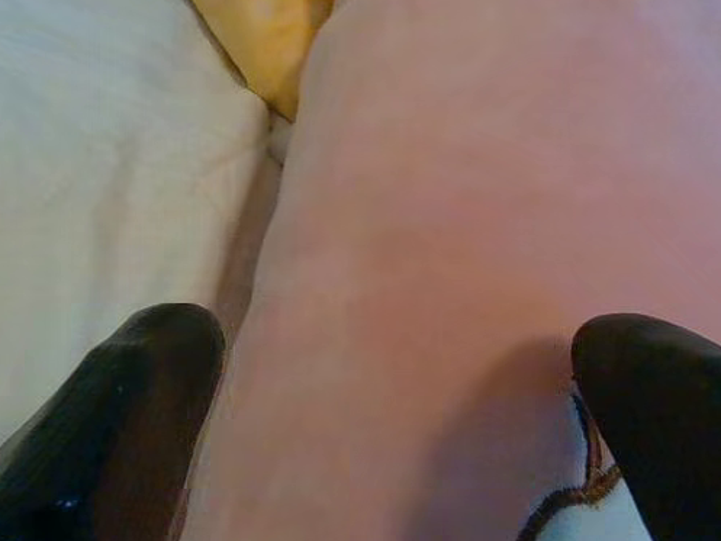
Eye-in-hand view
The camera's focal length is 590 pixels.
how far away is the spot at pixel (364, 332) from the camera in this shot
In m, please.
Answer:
About 0.123 m from the camera.
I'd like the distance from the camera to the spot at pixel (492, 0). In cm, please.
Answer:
Its depth is about 18.4 cm.
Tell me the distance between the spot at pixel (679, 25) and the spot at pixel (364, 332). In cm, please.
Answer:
Just about 14.3 cm.
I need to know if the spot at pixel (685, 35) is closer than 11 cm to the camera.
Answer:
no
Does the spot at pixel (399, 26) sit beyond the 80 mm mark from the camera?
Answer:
yes
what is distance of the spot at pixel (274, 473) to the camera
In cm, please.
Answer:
Somewhere near 11.5 cm.
